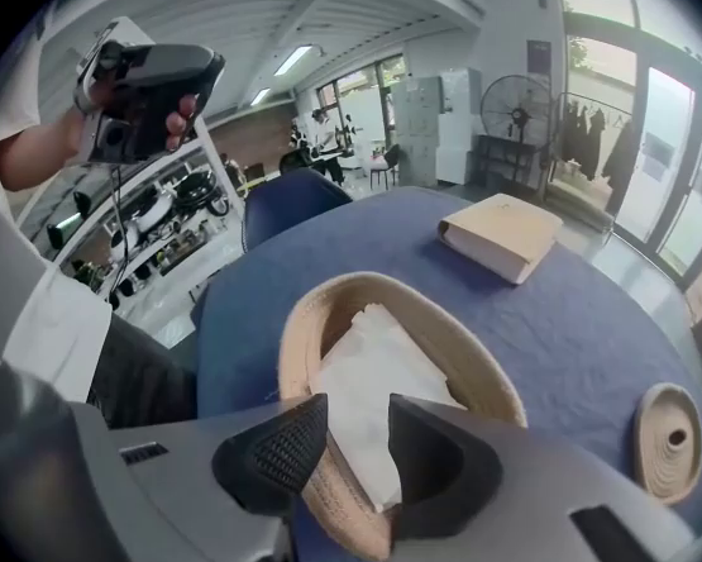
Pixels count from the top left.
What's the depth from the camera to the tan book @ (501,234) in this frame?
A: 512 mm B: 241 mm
B: 241 mm

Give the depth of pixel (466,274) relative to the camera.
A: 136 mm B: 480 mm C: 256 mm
C: 256 mm

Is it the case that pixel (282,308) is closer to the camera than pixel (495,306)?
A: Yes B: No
B: No

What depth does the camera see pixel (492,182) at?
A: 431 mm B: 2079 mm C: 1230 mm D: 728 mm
B: 2079 mm

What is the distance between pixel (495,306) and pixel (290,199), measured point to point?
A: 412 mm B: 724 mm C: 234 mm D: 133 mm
B: 724 mm

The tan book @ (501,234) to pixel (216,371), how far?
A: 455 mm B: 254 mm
A: 455 mm

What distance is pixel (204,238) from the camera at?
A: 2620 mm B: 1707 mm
B: 1707 mm

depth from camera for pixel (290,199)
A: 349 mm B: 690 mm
B: 690 mm

